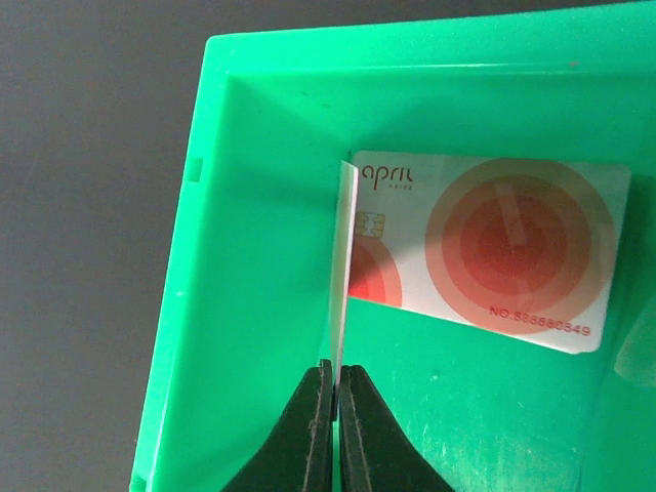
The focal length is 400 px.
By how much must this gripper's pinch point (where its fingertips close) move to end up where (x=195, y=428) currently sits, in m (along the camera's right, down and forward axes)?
(-0.041, 0.021, 0.024)

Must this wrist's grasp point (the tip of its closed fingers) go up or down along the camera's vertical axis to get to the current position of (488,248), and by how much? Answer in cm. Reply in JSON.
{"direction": "up", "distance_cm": 3.3}

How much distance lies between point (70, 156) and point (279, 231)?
0.228 meters

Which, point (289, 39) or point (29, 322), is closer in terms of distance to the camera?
point (289, 39)

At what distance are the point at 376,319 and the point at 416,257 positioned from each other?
3.5cm

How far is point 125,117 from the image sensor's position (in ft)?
0.827

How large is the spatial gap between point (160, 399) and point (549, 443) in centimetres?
12.3

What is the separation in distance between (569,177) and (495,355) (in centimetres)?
6.3

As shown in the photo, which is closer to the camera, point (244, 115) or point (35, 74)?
point (244, 115)

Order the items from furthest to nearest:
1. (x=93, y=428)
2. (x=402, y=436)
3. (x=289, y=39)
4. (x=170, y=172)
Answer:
1. (x=93, y=428)
2. (x=170, y=172)
3. (x=289, y=39)
4. (x=402, y=436)

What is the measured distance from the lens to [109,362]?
24.9 centimetres

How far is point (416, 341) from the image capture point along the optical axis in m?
0.153

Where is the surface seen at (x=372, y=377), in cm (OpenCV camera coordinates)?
(2.0, 5.2, 16.1)

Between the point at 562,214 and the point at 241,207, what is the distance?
0.315ft

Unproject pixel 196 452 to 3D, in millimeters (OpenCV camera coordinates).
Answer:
(-39, 63, 122)

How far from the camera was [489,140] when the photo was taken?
11.5 centimetres

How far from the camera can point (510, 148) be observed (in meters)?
0.117

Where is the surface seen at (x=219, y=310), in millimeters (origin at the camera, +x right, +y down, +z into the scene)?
(-31, 19, 118)

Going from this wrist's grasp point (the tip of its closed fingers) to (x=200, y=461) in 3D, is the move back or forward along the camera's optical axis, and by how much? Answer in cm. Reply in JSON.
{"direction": "forward", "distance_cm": 2.9}

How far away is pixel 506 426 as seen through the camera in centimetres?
13.7

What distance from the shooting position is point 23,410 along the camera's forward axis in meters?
0.298

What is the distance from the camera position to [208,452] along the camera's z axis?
5.02 inches

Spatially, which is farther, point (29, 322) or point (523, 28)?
point (29, 322)

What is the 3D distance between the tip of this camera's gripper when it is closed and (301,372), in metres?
0.075

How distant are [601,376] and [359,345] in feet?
0.270

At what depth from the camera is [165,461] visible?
0.369 feet

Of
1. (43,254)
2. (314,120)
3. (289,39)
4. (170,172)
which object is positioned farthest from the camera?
(43,254)
